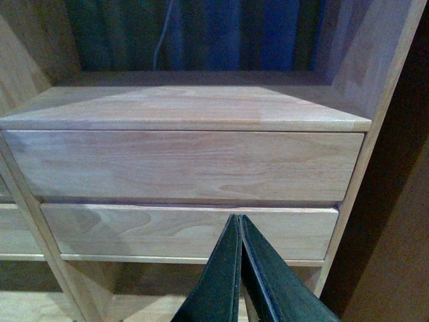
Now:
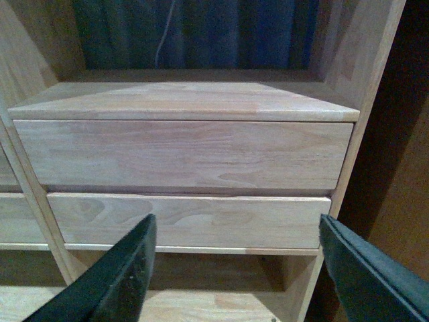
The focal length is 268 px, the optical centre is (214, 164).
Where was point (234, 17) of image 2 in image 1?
[236, 16]
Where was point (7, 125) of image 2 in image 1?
out of view
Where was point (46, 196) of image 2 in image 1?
[40, 207]
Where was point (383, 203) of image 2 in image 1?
[392, 212]
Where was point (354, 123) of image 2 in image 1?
[365, 133]
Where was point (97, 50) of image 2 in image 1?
[93, 51]
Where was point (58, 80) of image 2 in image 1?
[51, 85]
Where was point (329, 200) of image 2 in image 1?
[336, 212]
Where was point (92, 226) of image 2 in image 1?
[88, 237]
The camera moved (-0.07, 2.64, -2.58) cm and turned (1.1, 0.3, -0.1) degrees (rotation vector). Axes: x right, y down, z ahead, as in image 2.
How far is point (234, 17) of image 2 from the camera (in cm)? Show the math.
Same point in image 1: (236, 16)
Lens distortion: small
Corrected for the turn = (236, 16) rotated by (-1.1, -0.3, 0.1) degrees = (235, 23)
Disparity in y = 23 - 17 = 6 px, too small to triangulate
Depth by eye ≈ 69.7 cm
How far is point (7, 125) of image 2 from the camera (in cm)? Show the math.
Same point in image 1: out of view, so can't triangulate
Depth by eye ≈ 43.1 cm
